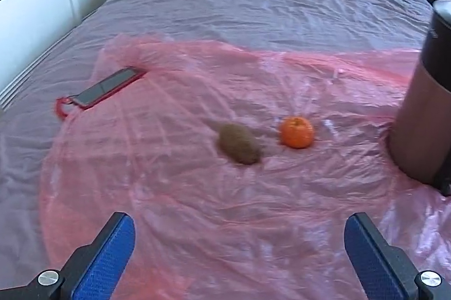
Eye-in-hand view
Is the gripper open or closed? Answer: The gripper is open, with its two fingers set wide apart.
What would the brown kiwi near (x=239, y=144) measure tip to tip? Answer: 2.8 inches.
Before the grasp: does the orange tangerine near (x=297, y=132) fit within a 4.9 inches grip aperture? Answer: Yes.
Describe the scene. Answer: A translucent pink plastic sheet is spread over grayish fabric. On it are a brown oval fruit that looks like a kiwi, a small orange citrus fruit, a phone-like object with red edging and a dark cylindrical container. Two gripper fingers with blue inner faces reach in from the bottom corners.
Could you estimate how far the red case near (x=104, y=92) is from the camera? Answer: 22.0 inches.
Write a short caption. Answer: A robot gripper faces two small fruits resting on a pink plastic sheet.
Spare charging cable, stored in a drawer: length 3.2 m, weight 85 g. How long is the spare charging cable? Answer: 3.2 m
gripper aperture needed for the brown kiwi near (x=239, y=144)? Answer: 1.8 inches.
